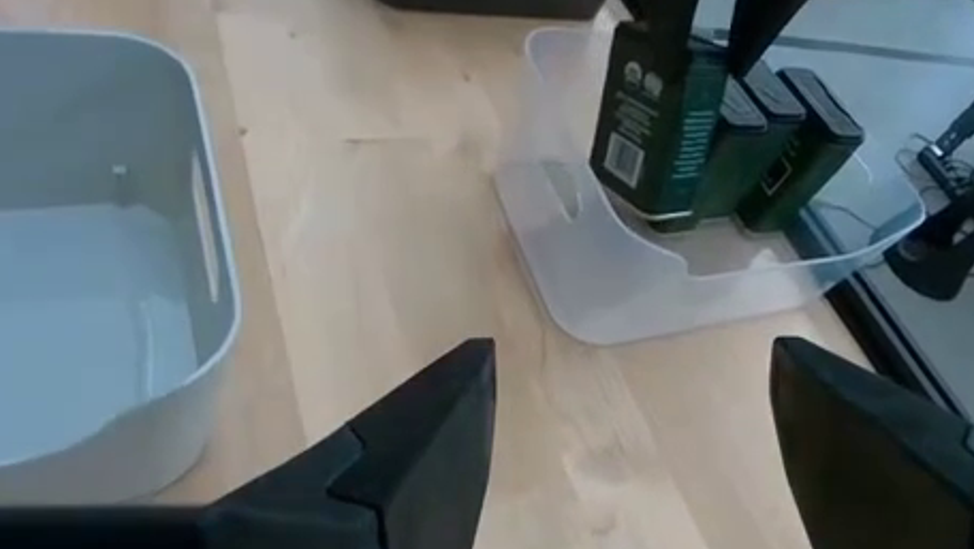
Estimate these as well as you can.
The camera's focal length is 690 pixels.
How much reach is still needed along the approach axis to get level with the tin near (650, 120)?
Answer:
22.1 cm.
how much to nudge the hand left or right for the tin near (650, 120)
Answer:
Right by 2.8 cm.
How far away along the pointing direction is the pale bin near (26, 285) from the gripper fingertips?
Answer:
13.0 cm.
Is the gripper to the left of the pale bin near (26, 285) in the image? (yes/no)
Answer:
No.
